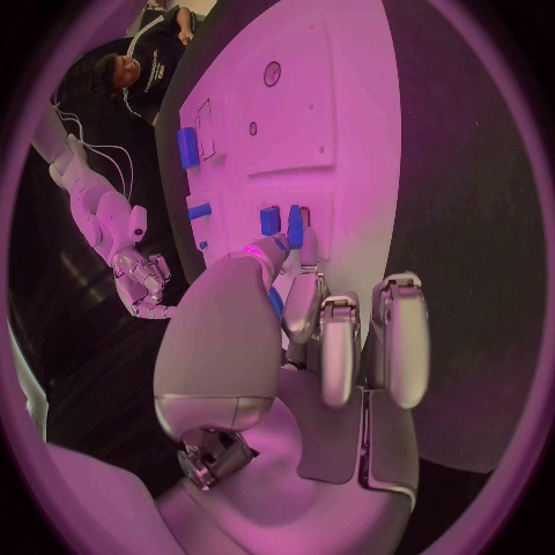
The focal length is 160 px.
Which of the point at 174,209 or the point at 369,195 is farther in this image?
the point at 174,209

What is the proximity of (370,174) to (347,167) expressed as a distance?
0.02 m

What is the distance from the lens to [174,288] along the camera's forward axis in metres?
0.81

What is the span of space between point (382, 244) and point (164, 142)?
586 millimetres

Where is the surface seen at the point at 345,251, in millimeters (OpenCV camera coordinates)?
(60, -20, 136)

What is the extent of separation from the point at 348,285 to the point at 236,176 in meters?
0.17

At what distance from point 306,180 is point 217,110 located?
15.3cm

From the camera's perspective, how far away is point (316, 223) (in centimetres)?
13.7

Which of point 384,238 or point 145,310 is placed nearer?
point 384,238

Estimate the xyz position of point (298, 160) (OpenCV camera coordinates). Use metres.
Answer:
(0.018, -0.084, 0.125)

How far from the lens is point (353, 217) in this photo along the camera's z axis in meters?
0.12

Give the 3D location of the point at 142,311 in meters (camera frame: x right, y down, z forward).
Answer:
(-0.253, 0.049, 0.228)

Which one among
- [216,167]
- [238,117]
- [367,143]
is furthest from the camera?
[216,167]

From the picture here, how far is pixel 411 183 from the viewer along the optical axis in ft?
0.27

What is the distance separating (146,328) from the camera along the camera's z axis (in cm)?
68.3

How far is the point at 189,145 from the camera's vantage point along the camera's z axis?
21.1 cm

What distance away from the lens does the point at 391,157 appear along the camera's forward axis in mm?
85

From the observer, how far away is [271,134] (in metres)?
0.13

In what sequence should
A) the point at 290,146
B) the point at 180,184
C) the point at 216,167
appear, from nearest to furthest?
the point at 290,146 → the point at 216,167 → the point at 180,184

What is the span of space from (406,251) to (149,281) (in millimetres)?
317

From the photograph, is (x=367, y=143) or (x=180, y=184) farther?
(x=180, y=184)

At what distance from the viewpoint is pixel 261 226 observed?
0.522ft

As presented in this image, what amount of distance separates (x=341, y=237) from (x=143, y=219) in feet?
1.08
